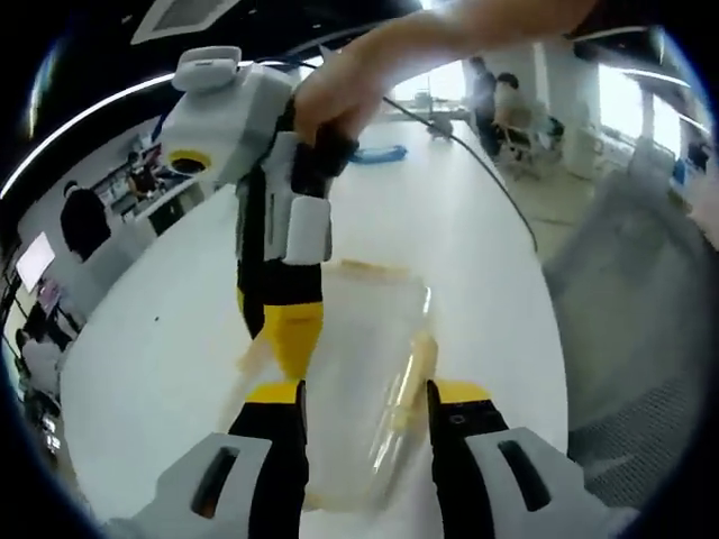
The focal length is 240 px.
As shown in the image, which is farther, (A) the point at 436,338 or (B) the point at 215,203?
(B) the point at 215,203

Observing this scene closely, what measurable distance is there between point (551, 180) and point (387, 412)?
3.659 metres

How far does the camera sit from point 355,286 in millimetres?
285

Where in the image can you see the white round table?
(147, 370)

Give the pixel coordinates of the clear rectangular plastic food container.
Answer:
[360,370]

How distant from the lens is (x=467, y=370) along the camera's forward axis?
0.179 metres

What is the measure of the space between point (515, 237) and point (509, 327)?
0.166 meters

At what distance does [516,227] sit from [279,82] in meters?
0.365

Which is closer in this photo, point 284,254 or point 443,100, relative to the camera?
point 284,254

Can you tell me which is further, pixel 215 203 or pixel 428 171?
pixel 215 203

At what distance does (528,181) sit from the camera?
2422mm

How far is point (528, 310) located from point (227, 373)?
1.097 feet

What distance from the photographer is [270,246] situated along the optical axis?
0.355ft

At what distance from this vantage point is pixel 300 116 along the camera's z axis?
4.06 inches

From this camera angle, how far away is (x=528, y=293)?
0.223m

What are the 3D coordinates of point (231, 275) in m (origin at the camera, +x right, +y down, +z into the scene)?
(-0.227, 0.009, 0.358)

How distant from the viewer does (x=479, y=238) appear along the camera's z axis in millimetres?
313

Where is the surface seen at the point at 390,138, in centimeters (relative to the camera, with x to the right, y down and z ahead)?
(11.5, -62.8, 100.8)

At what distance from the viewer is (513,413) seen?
137 mm
